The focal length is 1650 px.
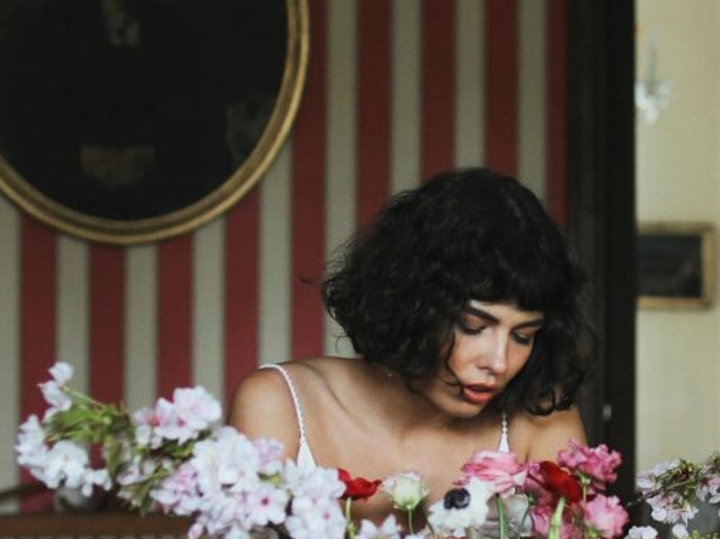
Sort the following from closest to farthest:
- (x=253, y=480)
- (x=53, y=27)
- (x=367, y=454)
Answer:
(x=253, y=480) → (x=367, y=454) → (x=53, y=27)

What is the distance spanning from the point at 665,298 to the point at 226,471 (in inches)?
257

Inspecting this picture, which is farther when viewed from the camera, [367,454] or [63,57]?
[63,57]

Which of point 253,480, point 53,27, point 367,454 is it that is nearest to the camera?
point 253,480

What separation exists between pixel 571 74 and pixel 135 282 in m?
1.36

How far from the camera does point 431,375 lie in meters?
1.74

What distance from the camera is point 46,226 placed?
4.42 metres

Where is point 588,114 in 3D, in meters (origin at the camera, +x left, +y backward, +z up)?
(-0.66, -4.70, 0.45)

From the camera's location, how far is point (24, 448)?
120 centimetres

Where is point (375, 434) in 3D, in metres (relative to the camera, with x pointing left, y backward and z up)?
(-0.02, -2.06, -0.21)

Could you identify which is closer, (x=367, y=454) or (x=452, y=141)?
(x=367, y=454)

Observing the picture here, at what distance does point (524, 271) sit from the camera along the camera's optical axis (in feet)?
5.35

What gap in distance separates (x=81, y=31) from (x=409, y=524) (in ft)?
10.9

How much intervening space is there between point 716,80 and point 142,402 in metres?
4.10

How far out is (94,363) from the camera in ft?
14.6

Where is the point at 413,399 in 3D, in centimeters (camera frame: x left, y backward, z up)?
(-7, -209, -16)

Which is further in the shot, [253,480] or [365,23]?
[365,23]

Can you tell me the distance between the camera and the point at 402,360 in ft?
5.76

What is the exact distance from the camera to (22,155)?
4387mm

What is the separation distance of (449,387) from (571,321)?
0.16 metres

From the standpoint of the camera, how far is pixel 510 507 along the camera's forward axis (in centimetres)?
151

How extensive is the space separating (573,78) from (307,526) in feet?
12.0

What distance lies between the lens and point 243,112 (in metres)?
4.51
